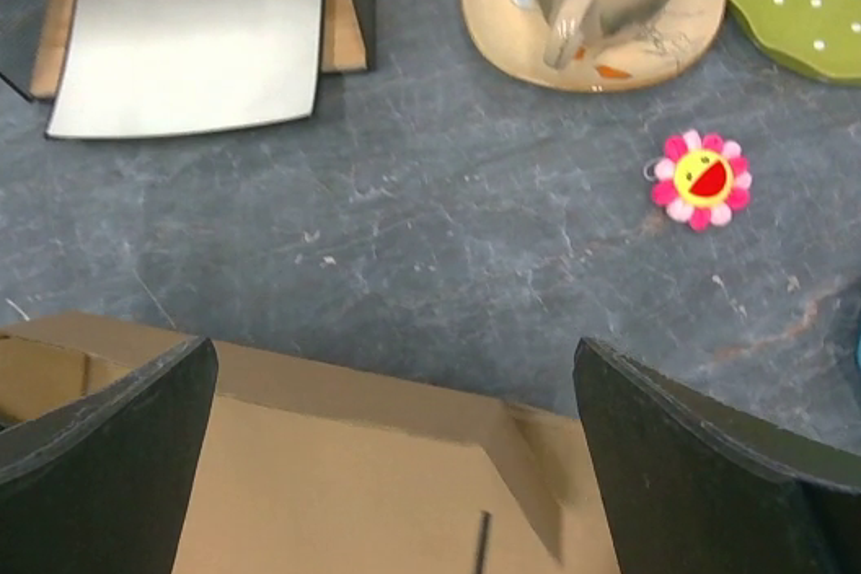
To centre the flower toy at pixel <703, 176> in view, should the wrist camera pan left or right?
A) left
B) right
B)
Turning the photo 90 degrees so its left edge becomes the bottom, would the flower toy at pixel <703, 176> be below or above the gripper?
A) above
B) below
A)
